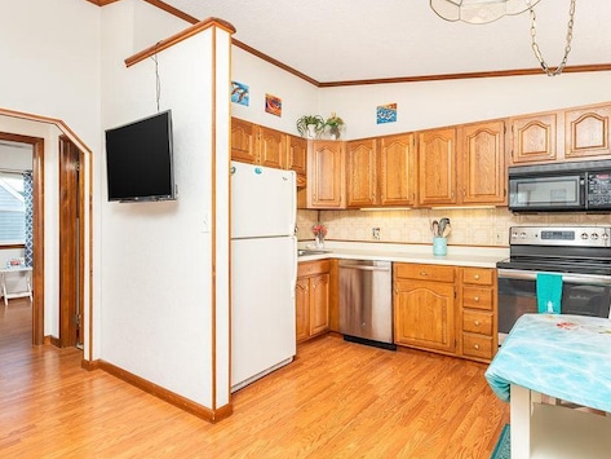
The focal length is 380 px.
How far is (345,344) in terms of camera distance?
12.5ft

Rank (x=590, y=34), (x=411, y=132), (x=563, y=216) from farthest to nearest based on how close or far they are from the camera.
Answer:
(x=411, y=132) > (x=563, y=216) > (x=590, y=34)

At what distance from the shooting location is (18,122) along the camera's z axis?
3.88m

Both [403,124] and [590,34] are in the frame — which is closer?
[590,34]

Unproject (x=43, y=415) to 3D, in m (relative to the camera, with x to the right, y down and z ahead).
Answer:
(-1.65, 1.18, 2.52)

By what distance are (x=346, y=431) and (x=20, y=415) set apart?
6.77ft

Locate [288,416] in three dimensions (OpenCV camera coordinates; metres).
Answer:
(-0.10, 1.20, 2.43)

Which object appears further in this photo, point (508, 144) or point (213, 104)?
point (508, 144)

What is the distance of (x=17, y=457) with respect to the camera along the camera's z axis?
2082 mm

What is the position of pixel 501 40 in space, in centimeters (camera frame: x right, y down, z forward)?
(159, -152, 296)

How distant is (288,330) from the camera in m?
3.28

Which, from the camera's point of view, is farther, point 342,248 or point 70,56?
point 342,248

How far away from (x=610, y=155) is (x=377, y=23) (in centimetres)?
205

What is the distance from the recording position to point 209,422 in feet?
7.82

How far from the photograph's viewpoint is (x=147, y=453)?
209 cm

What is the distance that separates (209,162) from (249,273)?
0.93 meters

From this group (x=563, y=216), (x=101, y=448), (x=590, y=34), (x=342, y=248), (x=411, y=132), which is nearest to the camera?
(x=101, y=448)

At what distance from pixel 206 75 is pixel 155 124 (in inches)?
18.0

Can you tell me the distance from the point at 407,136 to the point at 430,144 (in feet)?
0.87

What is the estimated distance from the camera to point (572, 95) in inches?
127

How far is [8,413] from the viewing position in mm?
2554

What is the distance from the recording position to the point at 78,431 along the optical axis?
2323mm

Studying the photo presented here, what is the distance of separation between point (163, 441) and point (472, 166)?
10.4 ft
